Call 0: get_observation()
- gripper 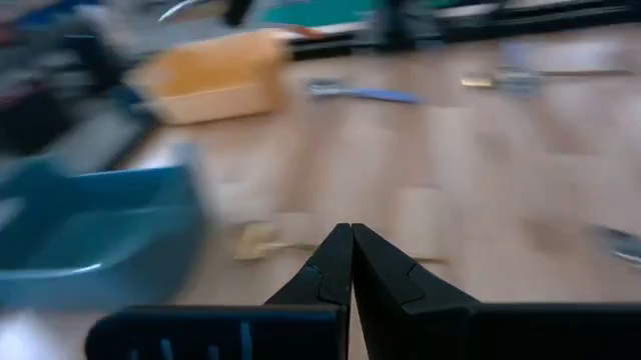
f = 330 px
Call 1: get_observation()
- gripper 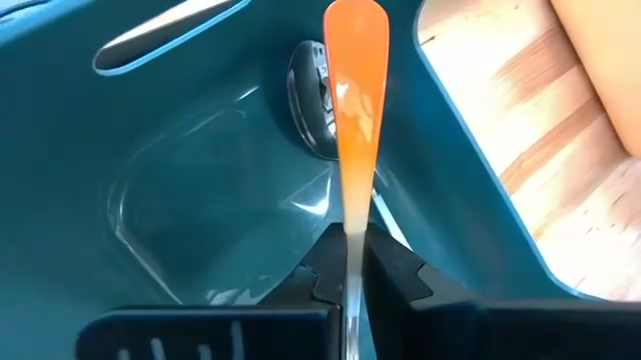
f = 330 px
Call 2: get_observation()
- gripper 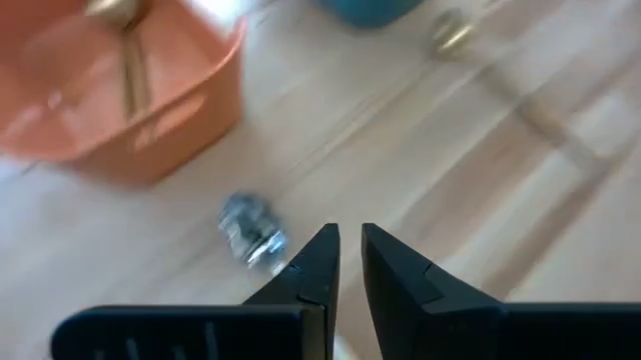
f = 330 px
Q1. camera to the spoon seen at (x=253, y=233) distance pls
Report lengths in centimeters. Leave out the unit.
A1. 21.9

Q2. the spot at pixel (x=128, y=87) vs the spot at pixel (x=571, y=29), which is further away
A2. spot at pixel (x=571, y=29)

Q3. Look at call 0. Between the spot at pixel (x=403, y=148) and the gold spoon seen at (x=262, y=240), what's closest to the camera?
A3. gold spoon seen at (x=262, y=240)

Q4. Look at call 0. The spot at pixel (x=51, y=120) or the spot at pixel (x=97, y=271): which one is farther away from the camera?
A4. spot at pixel (x=51, y=120)

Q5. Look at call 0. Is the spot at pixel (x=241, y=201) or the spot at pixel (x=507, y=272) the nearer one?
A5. spot at pixel (x=507, y=272)

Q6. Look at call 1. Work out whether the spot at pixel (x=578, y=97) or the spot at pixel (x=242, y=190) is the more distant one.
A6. spot at pixel (x=578, y=97)

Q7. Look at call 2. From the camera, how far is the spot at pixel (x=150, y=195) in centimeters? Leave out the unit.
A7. 23.0

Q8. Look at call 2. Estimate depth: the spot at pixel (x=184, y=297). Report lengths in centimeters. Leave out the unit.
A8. 20.6

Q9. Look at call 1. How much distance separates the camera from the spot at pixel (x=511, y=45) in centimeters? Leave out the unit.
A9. 19.9

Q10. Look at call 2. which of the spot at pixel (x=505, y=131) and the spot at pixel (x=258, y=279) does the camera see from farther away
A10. spot at pixel (x=505, y=131)

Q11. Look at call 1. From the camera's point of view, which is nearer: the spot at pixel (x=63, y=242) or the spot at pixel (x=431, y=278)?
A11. spot at pixel (x=431, y=278)

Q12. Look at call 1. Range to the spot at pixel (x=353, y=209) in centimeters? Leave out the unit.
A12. 9.4

